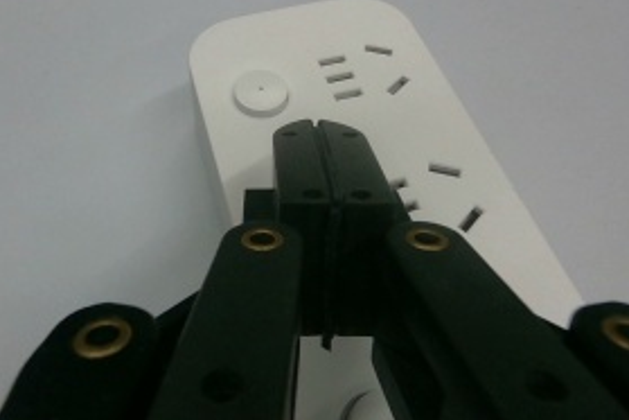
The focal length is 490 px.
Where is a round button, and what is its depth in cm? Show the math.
Location: (260, 91)
Opposite edges: (235, 93), (287, 93)
Apparent size = 287 - 235 = 52 px
Actual size ≈ 1.4 cm
Depth = focal length · actual size / apparent size = 490 · 1.4 / 52 = 13.2 cm
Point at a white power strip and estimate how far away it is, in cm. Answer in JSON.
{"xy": [328, 59], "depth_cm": 14.0}
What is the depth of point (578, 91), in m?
0.175
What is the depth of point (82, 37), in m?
0.187
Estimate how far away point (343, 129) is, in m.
0.107
